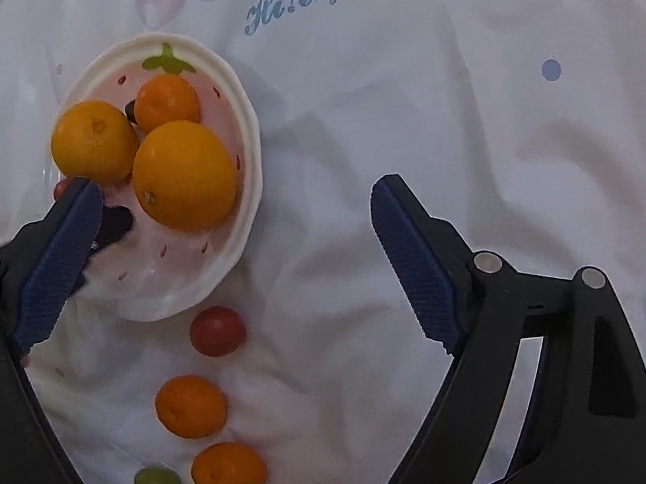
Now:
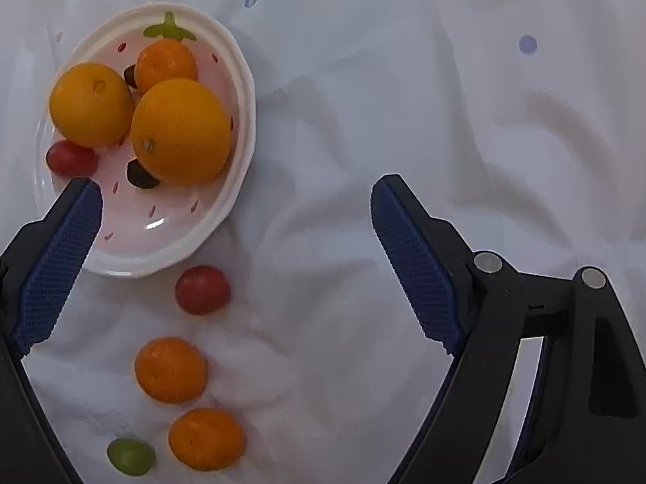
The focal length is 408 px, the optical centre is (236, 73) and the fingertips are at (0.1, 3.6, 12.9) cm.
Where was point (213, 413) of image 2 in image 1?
[234, 447]
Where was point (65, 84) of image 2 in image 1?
[65, 125]
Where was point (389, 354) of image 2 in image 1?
[406, 390]
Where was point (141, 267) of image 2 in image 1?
[156, 309]
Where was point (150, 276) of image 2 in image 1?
[167, 319]
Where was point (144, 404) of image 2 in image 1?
[167, 438]
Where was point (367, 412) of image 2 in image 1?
[385, 446]
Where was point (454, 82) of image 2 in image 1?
[471, 113]
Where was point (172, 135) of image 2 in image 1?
[172, 186]
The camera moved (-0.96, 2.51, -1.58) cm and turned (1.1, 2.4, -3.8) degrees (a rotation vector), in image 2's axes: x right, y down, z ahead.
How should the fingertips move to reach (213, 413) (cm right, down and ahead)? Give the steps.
Same point in image 1: (234, 447)
Lens distortion: too large to triangulate
Depth by eye ≈ 17.0 cm
Right of the camera ≈ -1.3 cm
Down from the camera ≈ 19.2 cm
From the fingertips = (right, down, depth) − fingertips = (-1.3, 19.2, 17.0) − (0.1, 3.6, 12.9) = (-1.4, 15.6, 4.1) cm
Between the fingers? no
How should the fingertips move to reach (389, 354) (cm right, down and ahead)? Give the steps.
Same point in image 1: (406, 390)
Lens distortion: too large to triangulate
Depth by eye ≈ 15.4 cm
Right of the camera ≈ 7.5 cm
Down from the camera ≈ 13.7 cm
From the fingertips = (right, down, depth) − fingertips = (7.5, 13.7, 15.4) − (0.1, 3.6, 12.9) = (7.4, 10.1, 2.5) cm
Between the fingers? no
